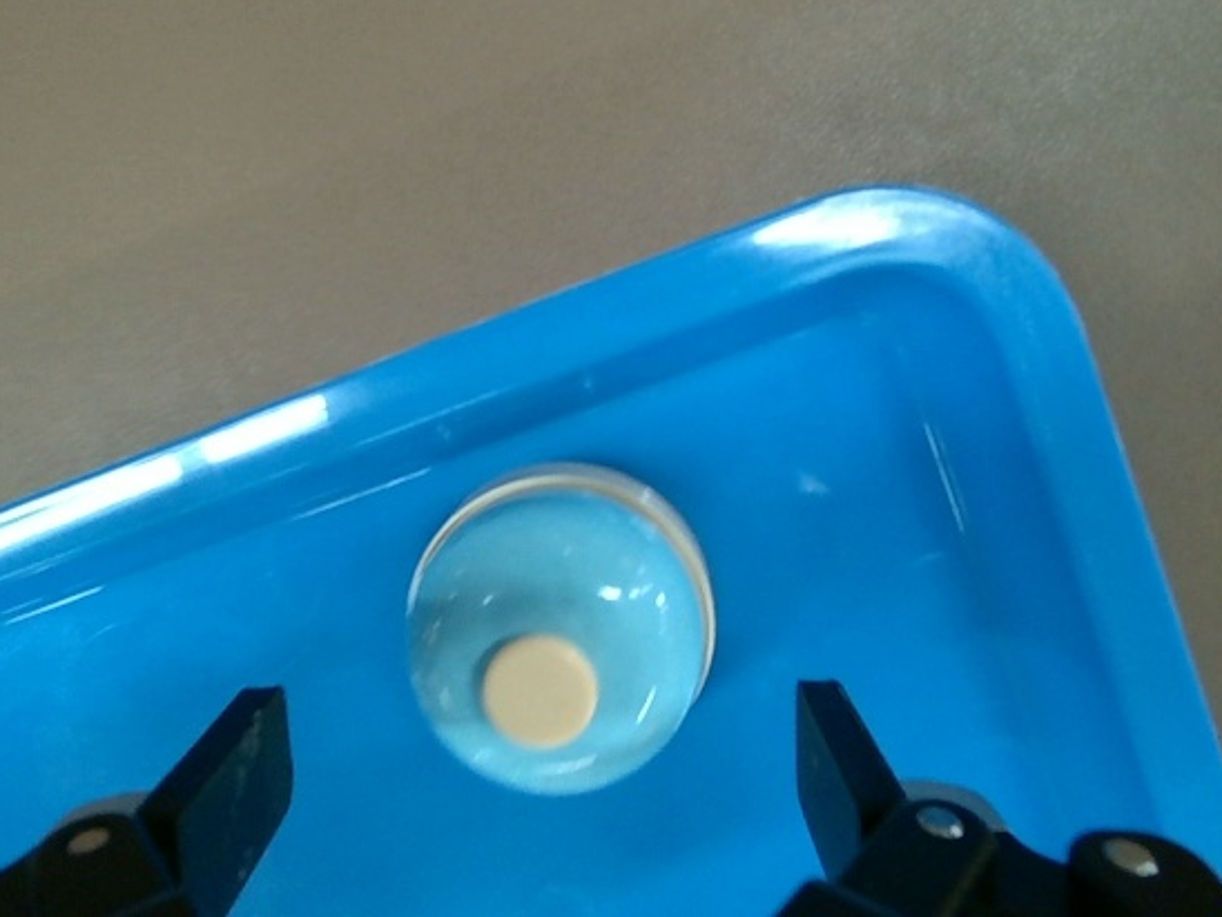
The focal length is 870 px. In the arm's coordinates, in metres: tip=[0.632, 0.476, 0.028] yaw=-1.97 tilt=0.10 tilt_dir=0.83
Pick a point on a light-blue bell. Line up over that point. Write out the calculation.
Light-blue bell: pixel (560, 628)
Where the gripper would land: (541, 699)
Gap right in the image ≈ 0.006 m
Gap up in the image ≈ 0.018 m
Image right, in the arm's axes = (cos(yaw), sin(yaw)) = (cos(-1.97), sin(-1.97)) = (-0.389, -0.921)
Image up, in the arm's axes = (-sin(yaw), cos(yaw)) = (0.921, -0.389)
Move = gap right · image right + gap up · image up = 0.006 · (-0.389, -0.921) + 0.018 · (0.921, -0.389) = (0.014, -0.013) m
Goal = tip + move = (0.632, 0.476) + (0.014, -0.013) = (0.646, 0.463) m
Distance to move = √(0.014² + (-0.013)²) = 0.019 m
Lined up before moving (within 0.02 m)? 0.019 < 0.02, so yes
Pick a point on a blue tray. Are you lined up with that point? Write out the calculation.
Blue tray: pixel (928, 226)
Where the gripper would land: (541, 699)
Gap right in the image ≈ 0.070 m
Gap up in the image ≈ 0.087 m
Image right, in the arm's axes = (cos(yaw), sin(yaw)) = (cos(-1.97), sin(-1.97)) = (-0.389, -0.921)
Image up, in the arm's axes = (-sin(yaw), cos(yaw)) = (0.921, -0.389)
Move = gap right · image right + gap up · image up = 0.070 · (-0.389, -0.921) + 0.087 · (0.921, -0.389) = (0.053, -0.098) m
Goal = tip + move = (0.632, 0.476) + (0.053, -0.098) = (0.685, 0.378) m
Distance to move = √(0.053² + (-0.098)²) = 0.111 m
Lined up (within 0.02 m)? 0.111 ≥ 0.02, so no
